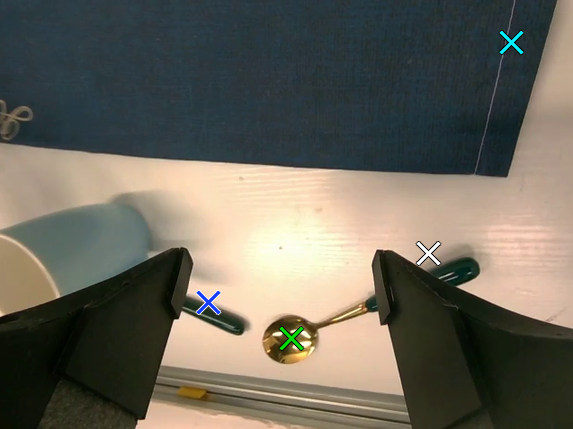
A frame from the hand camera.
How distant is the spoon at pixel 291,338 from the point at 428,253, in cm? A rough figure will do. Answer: roughly 13 cm
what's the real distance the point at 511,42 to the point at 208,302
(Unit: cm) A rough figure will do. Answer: roughly 30 cm
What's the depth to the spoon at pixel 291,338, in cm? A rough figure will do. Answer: roughly 30 cm
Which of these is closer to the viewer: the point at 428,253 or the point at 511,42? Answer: the point at 511,42
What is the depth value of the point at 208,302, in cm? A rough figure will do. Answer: roughly 33 cm
